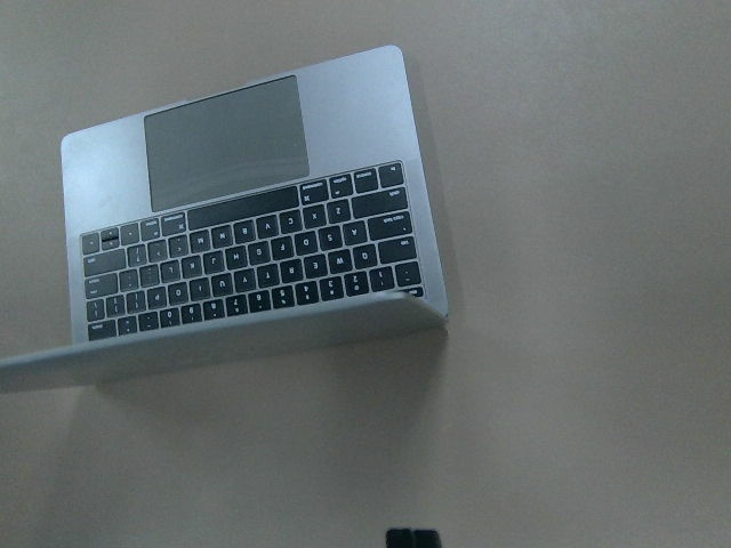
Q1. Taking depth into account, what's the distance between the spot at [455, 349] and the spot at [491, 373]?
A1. Around 29 mm.

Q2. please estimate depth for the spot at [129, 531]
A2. Around 407 mm.

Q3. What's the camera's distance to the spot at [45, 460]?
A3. Around 432 mm.

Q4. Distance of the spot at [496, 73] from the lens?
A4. Around 388 mm.

